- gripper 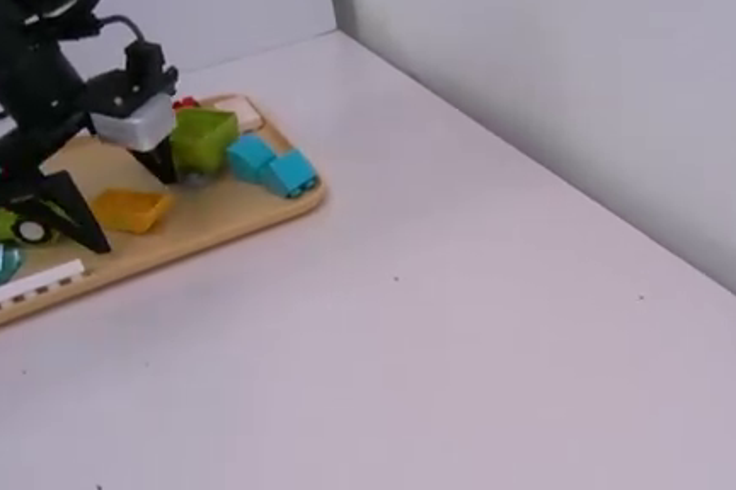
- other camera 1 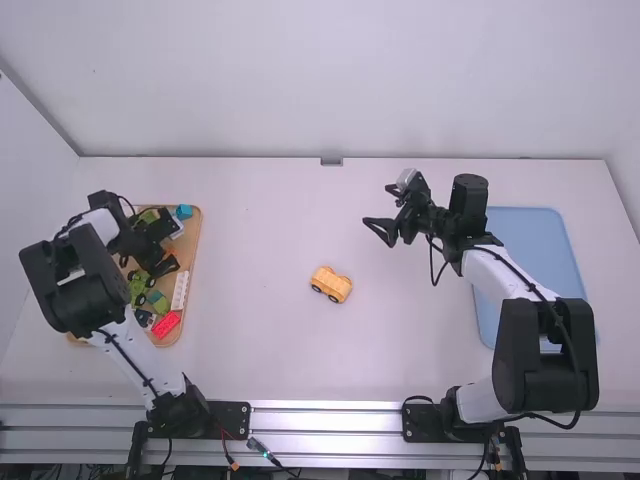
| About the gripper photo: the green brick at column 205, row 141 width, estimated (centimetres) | 5.2 |
